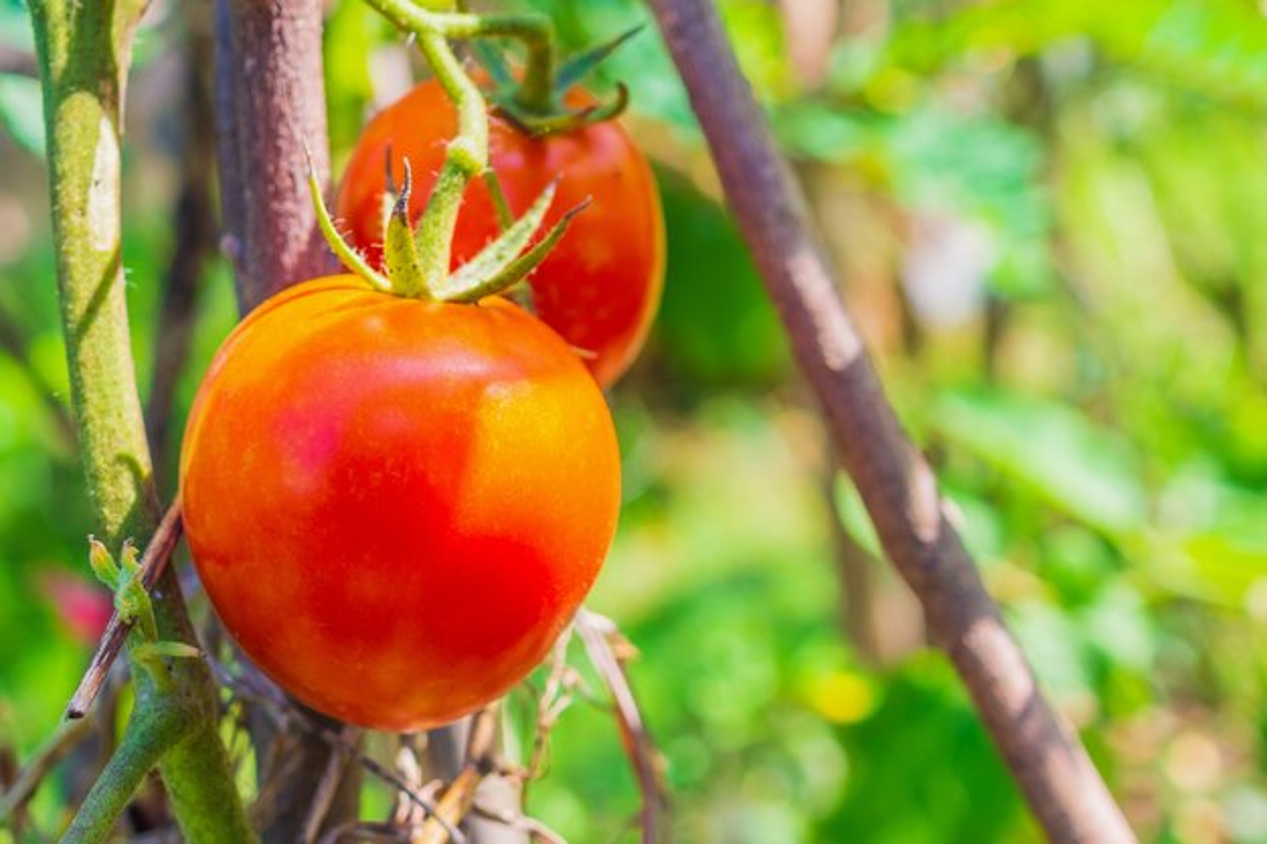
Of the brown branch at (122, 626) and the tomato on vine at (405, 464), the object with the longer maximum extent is the tomato on vine.
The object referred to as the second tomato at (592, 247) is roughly 0.061 m long.
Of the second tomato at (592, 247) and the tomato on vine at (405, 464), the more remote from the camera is the second tomato.
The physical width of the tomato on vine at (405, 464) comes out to 0.067 m.
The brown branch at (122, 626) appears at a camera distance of 0.354 m.
